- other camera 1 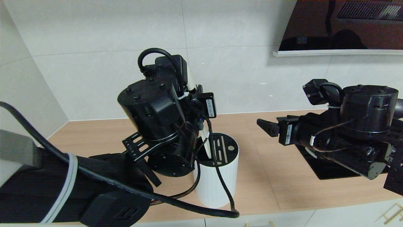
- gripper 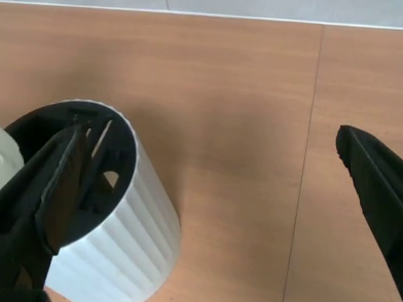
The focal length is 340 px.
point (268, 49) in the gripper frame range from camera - 601 mm
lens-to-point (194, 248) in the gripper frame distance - 441 mm
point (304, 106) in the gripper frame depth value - 548 mm
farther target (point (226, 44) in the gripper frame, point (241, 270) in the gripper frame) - point (226, 44) in the gripper frame
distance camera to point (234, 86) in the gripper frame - 588 mm
